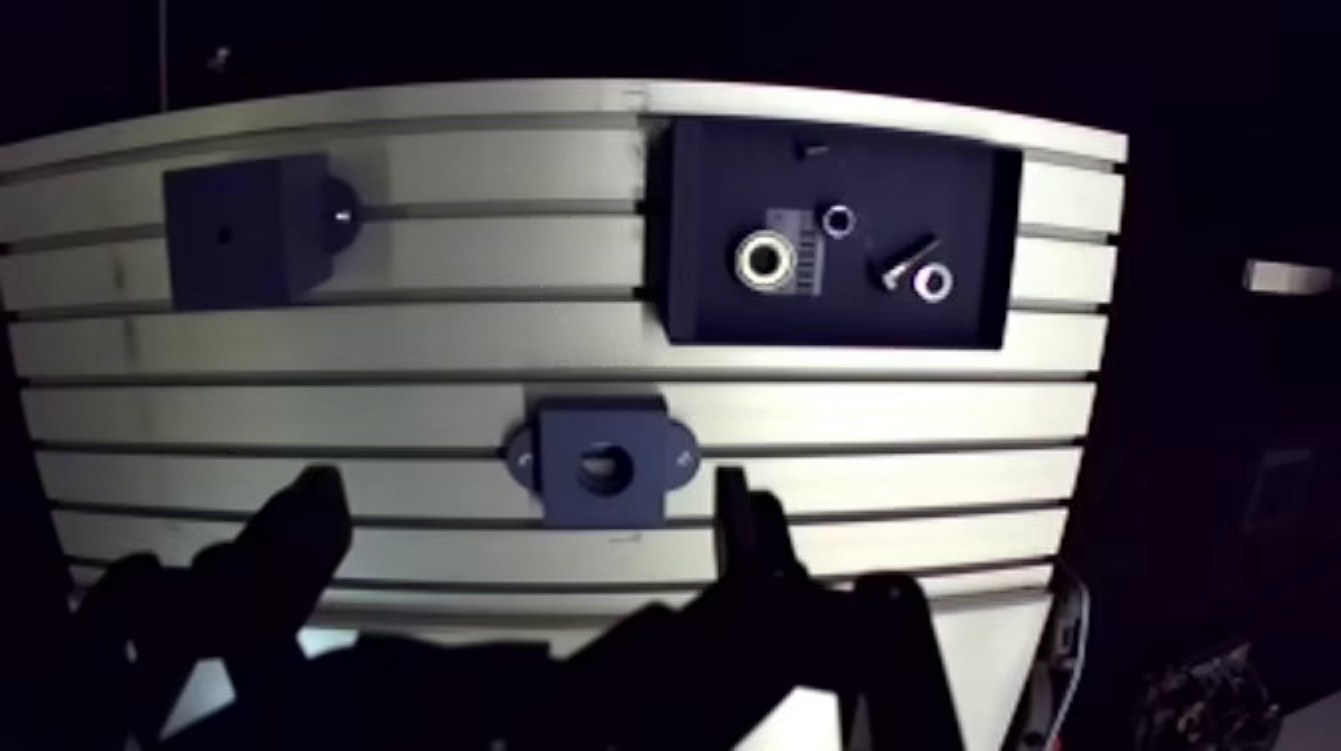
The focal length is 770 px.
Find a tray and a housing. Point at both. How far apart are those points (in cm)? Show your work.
Tray: pixel (699, 302), depth ≈ 44.2 cm
Housing: pixel (565, 478), depth ≈ 45.1 cm
Offset across the image ≈ 12.9 cm
Depth offset = 45.1 - 44.2 = 0.9 cm
Straight-line distance = sqrt(offset across the image^2 + depth offset^2) = sqrt(12.9^2 + 0.9^2) = 12.9 cm
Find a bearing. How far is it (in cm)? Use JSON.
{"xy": [763, 260], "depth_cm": 43.5}
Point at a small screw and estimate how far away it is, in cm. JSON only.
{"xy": [902, 260], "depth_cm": 43.7}
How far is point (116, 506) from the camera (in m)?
0.46
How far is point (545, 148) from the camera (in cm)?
41.1
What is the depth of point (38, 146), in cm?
36.9
